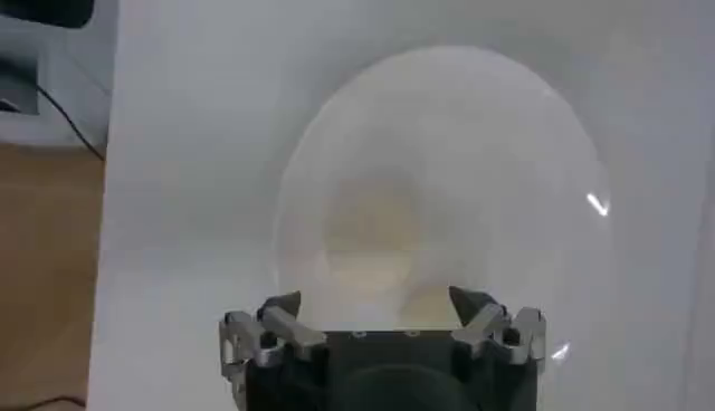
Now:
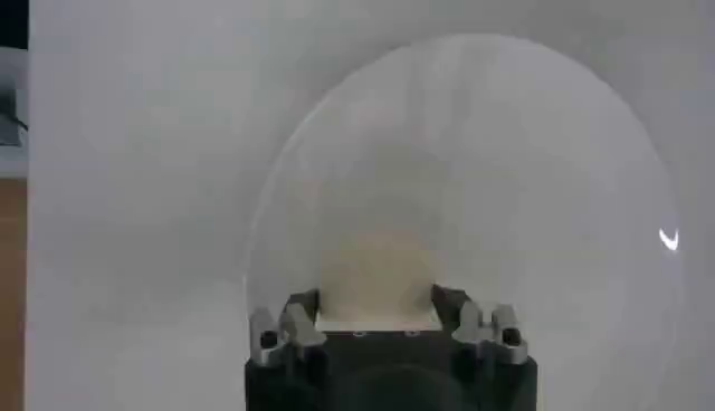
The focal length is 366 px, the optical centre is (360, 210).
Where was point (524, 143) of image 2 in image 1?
[490, 144]
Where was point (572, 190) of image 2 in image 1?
[526, 184]
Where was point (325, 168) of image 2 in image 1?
[334, 151]
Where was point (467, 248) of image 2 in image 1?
[441, 223]
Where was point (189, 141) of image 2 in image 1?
[229, 123]
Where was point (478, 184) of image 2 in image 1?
[453, 174]
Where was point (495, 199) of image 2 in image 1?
[465, 186]
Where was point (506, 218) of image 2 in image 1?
[473, 202]
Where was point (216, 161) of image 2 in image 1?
[249, 140]
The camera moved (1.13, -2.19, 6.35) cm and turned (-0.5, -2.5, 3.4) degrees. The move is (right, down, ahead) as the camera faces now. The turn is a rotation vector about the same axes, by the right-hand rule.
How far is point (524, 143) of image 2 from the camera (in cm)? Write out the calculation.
Same point in image 1: (490, 144)
Lens distortion: small
Without the rotation = (490, 144) rotated by (0.5, 2.5, -3.4) degrees = (504, 131)
Parallax in x = 504 - 524 = -20 px
Pixels from centre = 504 - 360 = 144 px
Depth = (focal length * move right - pixels from centre * move ahead) / parallax = (366 * 1.13 - 144 * 6.35) / (-20) = (413.58 - 914.4) / (-20) = -500.82 / (-20) = 25.0 cm
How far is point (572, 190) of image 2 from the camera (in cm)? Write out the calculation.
Same point in image 1: (526, 184)
Lens distortion: small
Without the rotation = (526, 184) rotated by (0.5, 2.5, -3.4) degrees = (544, 170)
Parallax in x = 544 - 572 = -28 px
Pixels from centre = 544 - 360 = 184 px
Depth = (focal length * move right - pixels from centre * move ahead) / parallax = (366 * 1.13 - 184 * 6.35) / (-28) = (413.58 - 1168.4) / (-28) = -754.82 / (-28) = 27.0 cm
